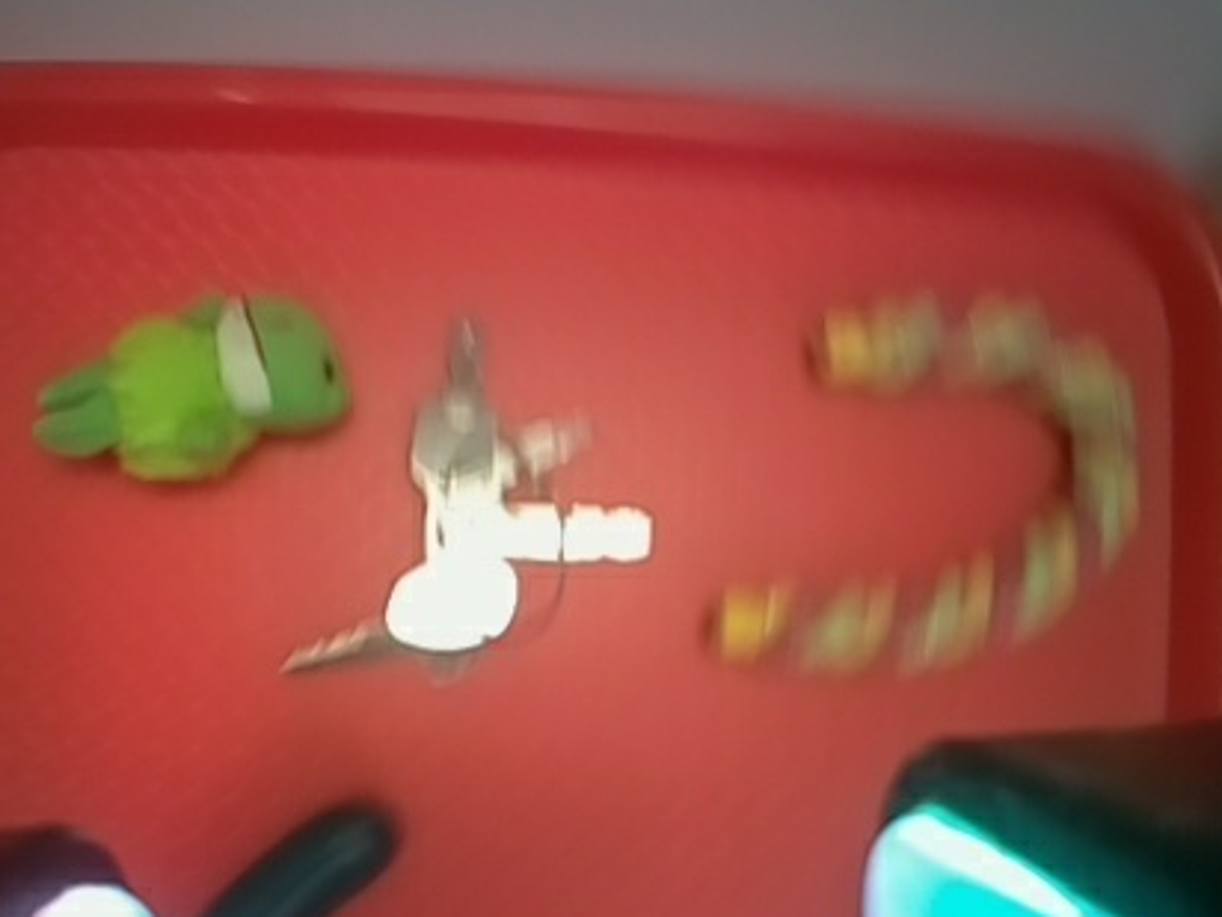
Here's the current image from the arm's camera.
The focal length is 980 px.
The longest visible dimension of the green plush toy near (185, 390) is 7.6 cm.
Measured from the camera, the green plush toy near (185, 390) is 23.9 cm away.
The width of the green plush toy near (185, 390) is 4.1 cm.
